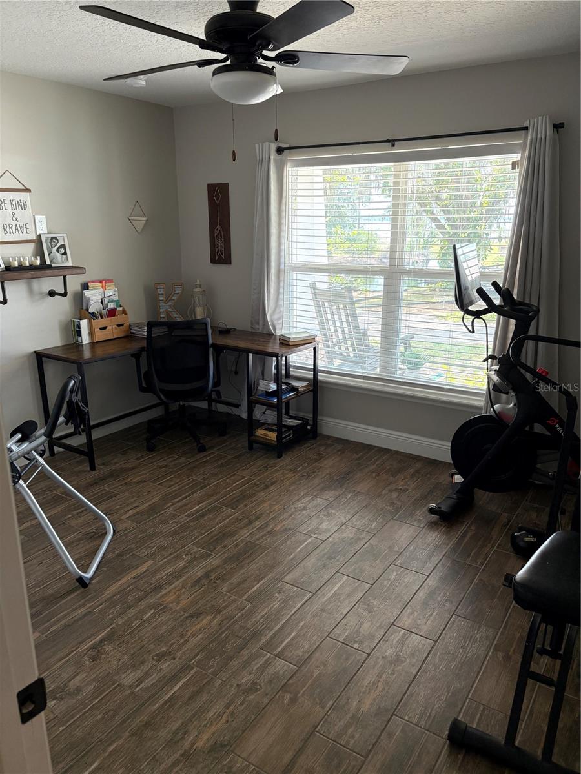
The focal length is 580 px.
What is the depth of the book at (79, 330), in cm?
415.0
